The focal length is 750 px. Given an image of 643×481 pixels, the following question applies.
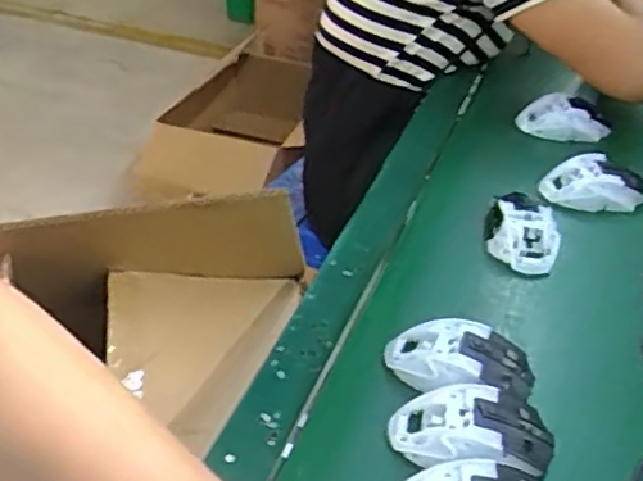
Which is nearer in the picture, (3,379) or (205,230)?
(3,379)

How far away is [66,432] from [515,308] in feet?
1.490

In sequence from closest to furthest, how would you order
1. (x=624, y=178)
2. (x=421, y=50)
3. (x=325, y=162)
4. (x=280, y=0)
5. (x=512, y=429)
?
(x=512, y=429) → (x=624, y=178) → (x=421, y=50) → (x=325, y=162) → (x=280, y=0)

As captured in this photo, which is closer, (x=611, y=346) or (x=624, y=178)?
(x=611, y=346)

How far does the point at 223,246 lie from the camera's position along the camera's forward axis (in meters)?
0.637

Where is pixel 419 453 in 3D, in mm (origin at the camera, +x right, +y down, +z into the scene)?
(69, 151, 529)

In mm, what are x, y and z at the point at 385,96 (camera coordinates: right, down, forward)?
(88, -198, 1033)

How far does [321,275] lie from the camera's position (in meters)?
0.697

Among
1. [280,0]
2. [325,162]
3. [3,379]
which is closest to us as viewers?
[3,379]

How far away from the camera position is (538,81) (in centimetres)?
103.6

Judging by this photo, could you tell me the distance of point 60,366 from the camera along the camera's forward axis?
1.040ft

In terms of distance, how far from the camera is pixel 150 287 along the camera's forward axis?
0.670 metres

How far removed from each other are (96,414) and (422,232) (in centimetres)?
49.6

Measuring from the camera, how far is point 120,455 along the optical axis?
30.9 centimetres

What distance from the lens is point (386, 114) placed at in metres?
1.044

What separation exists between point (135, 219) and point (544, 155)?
0.499 metres

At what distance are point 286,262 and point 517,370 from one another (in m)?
0.227

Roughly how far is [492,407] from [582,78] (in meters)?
0.613

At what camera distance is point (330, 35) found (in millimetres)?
1047

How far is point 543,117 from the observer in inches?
35.06

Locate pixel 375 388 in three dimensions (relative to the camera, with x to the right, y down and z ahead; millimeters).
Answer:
(43, 119, 601)

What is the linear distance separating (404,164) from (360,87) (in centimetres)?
27.8

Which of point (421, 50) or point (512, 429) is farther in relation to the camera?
point (421, 50)
